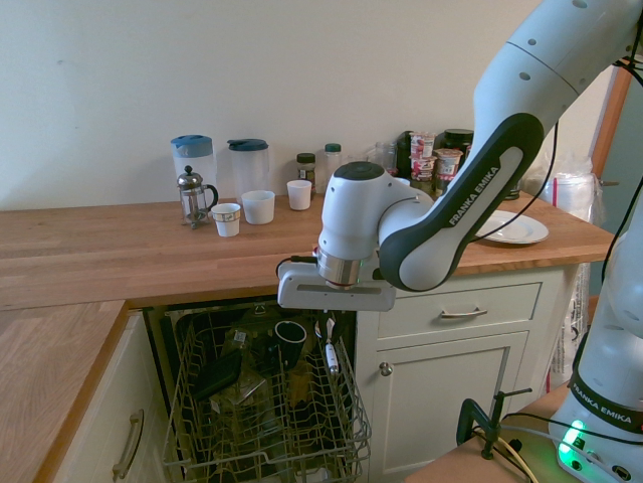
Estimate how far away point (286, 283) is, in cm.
65.4
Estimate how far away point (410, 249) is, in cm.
49.9
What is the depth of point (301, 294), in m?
0.67
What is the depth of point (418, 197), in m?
0.58
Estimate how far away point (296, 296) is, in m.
0.67
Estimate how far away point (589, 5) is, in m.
0.42
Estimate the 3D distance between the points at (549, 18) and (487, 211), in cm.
21.9
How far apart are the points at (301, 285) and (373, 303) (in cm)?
12.8
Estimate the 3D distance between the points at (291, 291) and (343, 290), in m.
0.09
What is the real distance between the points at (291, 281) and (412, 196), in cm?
23.2
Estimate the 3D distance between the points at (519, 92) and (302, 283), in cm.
40.3
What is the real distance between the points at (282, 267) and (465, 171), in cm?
31.9
